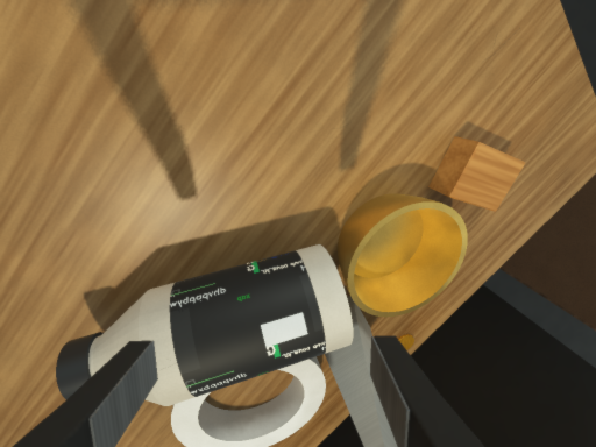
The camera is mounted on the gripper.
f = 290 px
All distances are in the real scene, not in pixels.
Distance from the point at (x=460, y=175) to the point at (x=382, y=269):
8.3 centimeters
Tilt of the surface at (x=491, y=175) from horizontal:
0°
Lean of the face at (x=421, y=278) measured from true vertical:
11°
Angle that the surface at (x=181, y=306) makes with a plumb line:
19°
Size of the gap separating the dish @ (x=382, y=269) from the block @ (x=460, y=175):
0.7 centimeters
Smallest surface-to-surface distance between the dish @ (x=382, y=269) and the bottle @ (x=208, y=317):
1.0 centimeters
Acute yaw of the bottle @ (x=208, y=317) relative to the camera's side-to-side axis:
8°
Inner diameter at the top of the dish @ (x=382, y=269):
7.4 centimeters
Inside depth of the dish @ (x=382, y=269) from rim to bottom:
3.0 centimeters
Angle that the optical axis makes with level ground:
60°
